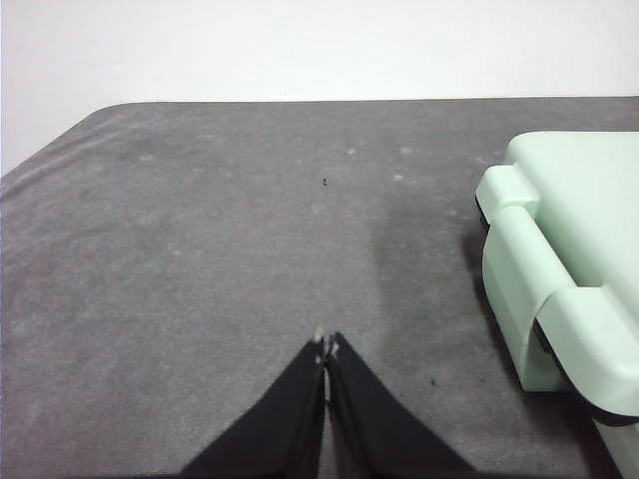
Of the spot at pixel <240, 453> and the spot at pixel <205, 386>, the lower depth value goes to the spot at pixel <240, 453>.
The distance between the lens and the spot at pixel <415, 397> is twenty-four centimetres.
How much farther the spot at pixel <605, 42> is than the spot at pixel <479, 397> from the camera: forty centimetres.
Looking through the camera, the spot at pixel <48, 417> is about twenty-four centimetres away.
